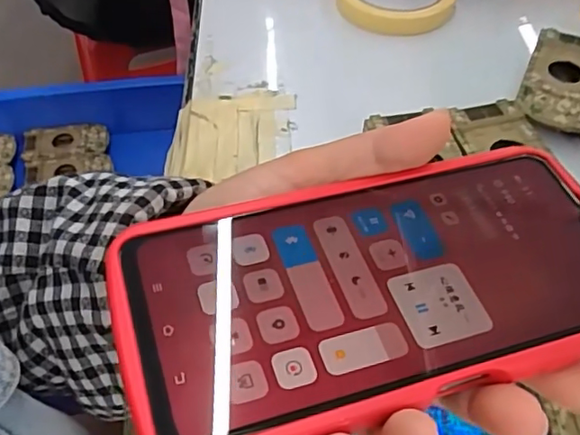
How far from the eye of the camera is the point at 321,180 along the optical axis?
205 millimetres

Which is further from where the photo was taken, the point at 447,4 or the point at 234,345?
the point at 447,4

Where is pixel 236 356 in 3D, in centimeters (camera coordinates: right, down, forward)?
(-1.5, 3.9, 16.1)

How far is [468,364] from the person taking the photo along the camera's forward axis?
0.164m

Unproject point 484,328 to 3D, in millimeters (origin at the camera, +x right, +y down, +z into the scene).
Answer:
(58, 33, 173)

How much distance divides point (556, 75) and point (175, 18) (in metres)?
0.530

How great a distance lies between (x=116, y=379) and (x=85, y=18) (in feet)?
2.711

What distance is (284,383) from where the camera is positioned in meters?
0.156

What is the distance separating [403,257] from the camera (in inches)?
7.37

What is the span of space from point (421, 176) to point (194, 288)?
0.093m

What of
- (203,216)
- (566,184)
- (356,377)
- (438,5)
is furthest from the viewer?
(438,5)

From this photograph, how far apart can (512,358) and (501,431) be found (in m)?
0.022

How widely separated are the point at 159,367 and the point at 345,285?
6.1 centimetres

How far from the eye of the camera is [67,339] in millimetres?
214

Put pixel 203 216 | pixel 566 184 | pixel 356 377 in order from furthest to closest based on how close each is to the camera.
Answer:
pixel 566 184
pixel 203 216
pixel 356 377

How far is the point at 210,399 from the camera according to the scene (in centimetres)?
15.2

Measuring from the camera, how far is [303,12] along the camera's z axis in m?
0.504

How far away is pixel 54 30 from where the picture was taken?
6.273ft

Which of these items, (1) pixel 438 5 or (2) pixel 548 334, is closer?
(2) pixel 548 334

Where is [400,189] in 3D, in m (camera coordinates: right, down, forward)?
(0.039, -0.010, 0.207)

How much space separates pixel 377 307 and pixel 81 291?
106mm

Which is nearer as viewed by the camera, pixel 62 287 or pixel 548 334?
pixel 548 334

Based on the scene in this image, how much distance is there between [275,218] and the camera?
0.637 ft
